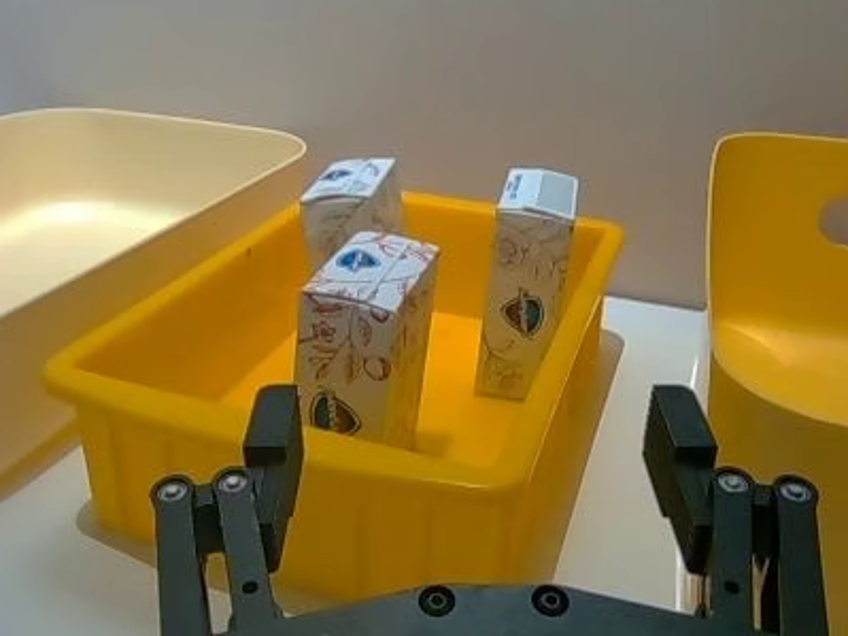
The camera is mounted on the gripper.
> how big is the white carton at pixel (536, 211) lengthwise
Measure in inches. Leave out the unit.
4.4
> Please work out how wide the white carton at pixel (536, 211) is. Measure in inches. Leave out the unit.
1.3
